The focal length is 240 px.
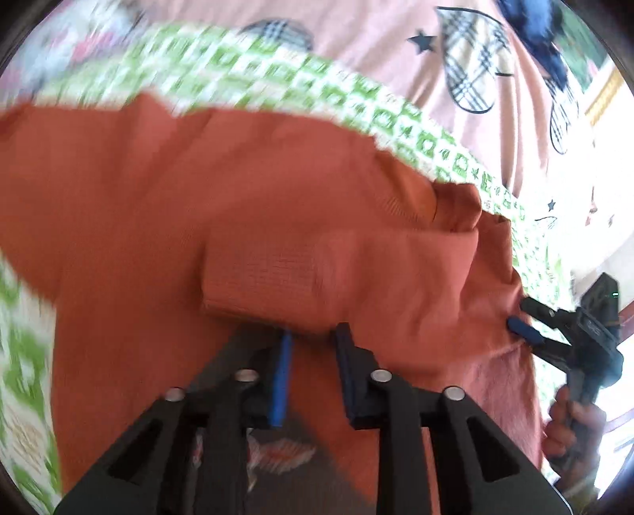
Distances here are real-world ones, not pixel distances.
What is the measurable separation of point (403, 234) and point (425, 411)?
0.150 meters

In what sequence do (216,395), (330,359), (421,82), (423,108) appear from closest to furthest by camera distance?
(216,395) < (330,359) < (421,82) < (423,108)

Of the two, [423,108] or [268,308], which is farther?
[423,108]

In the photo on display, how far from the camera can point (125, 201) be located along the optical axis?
0.403 ft

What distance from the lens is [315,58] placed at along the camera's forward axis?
26.3 centimetres

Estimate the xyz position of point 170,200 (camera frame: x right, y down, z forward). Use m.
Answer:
(-0.092, -0.042, 0.136)

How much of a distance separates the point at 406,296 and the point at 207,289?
5.30 inches

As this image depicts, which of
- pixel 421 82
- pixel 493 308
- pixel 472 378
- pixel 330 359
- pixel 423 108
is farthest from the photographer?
pixel 423 108

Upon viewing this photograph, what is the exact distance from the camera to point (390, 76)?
28.2 centimetres

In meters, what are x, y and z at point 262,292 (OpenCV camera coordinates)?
(-0.027, 0.015, 0.131)

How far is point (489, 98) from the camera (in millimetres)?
256

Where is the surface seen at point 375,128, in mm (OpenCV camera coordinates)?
(88, -192, 298)

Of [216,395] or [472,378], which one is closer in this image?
[216,395]

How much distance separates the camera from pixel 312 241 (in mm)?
150

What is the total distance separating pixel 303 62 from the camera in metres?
0.259

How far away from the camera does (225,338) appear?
4.82 inches

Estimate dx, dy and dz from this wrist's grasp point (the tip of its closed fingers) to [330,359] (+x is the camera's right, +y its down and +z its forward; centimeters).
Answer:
(1.1, 2.0, 0.4)

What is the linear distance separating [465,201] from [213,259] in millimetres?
298

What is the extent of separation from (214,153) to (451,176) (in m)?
0.365

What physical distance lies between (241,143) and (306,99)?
14.8 cm

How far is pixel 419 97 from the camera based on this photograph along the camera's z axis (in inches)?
11.76

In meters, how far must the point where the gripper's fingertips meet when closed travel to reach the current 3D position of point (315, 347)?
0.014

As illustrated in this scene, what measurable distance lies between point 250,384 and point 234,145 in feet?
0.578

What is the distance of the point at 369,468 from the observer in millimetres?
103

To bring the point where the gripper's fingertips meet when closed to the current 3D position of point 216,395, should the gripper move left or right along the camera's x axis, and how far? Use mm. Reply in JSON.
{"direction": "left", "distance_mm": 32}

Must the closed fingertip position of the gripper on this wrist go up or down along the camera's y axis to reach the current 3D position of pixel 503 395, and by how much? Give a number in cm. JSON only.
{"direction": "down", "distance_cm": 12.0}
